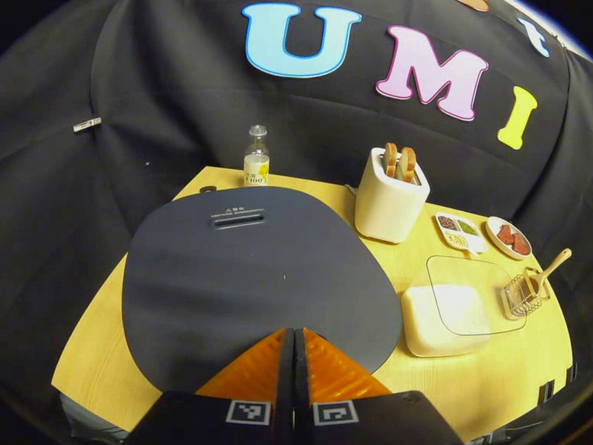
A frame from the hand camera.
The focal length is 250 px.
Distance, pixel (420,75) to pixel (244,96)? Use cm. Leave out the unit.
51.9
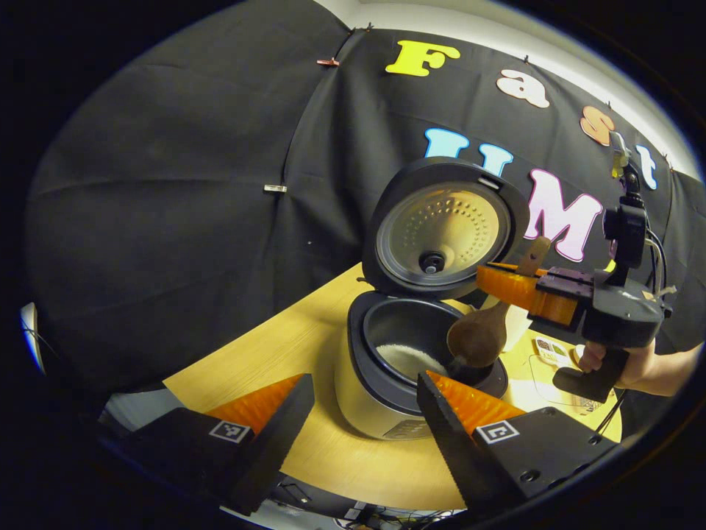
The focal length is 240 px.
Distance, pixel (429,183) to pixel (348,233)? Use cm. Leave out the unit.
65.8
